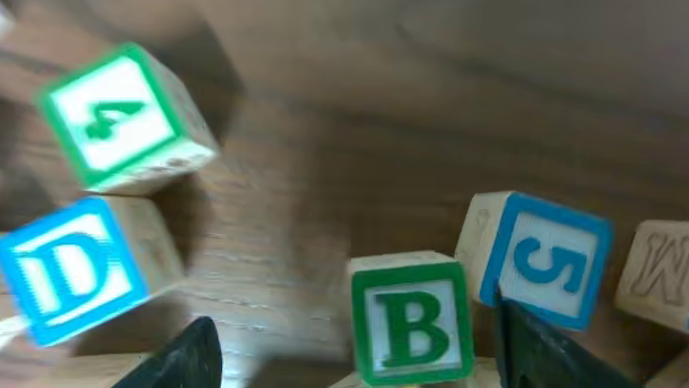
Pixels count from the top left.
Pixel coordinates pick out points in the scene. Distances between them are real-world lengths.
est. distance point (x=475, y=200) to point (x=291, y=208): 6.0cm
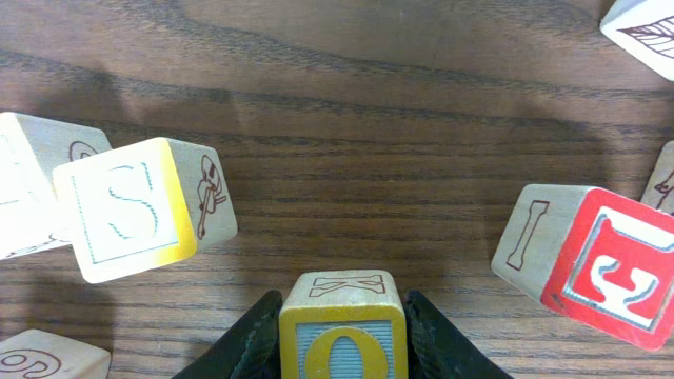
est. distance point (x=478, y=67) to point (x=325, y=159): 5.6cm
